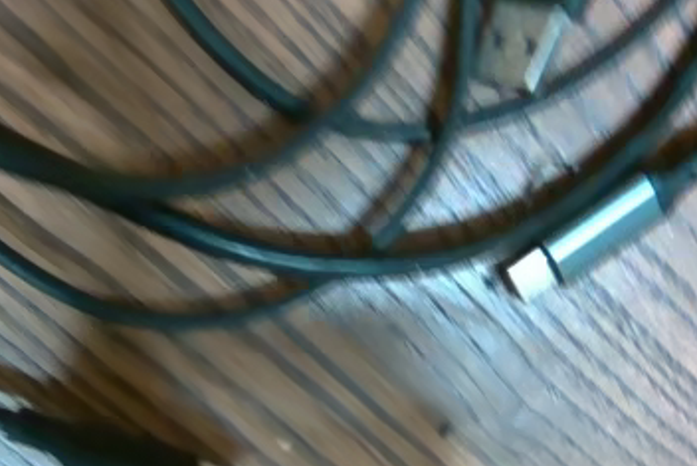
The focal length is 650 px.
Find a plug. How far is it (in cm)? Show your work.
Location: (521, 60)
Opposite edges: (494, 6), (561, 36)
Apparent size = √((561 - 494)² + (36 - 6)²) = 73 px
True size ≈ 1.2 cm
Depth = focal length · true size / apparent size = 650 · 1.2 / 73 = 10.7 cm
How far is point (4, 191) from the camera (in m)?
0.112
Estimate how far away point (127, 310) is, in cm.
11.6
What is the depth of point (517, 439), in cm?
12.8
